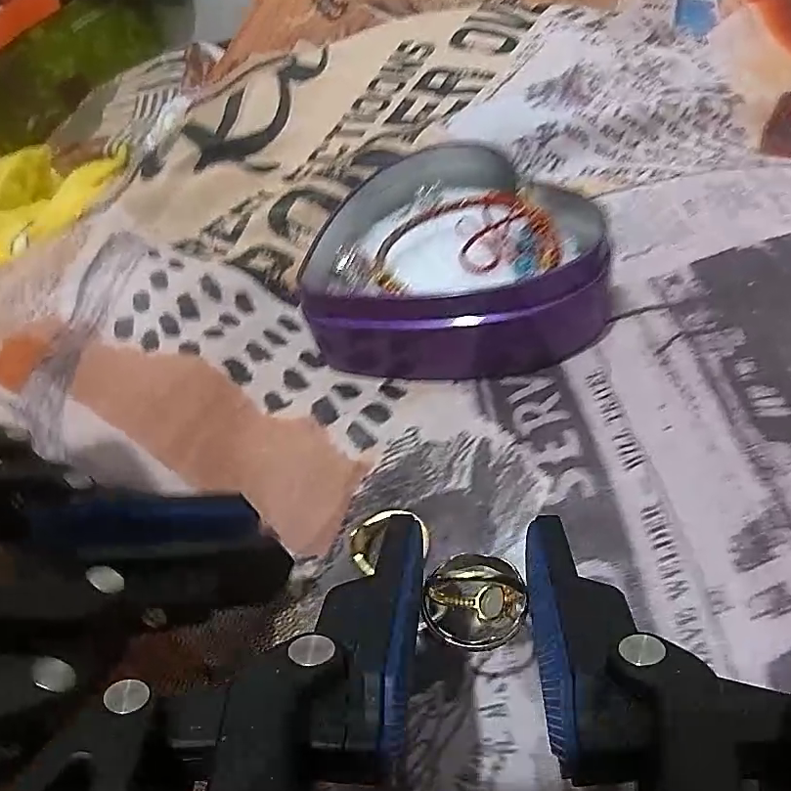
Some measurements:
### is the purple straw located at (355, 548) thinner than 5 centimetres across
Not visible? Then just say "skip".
skip

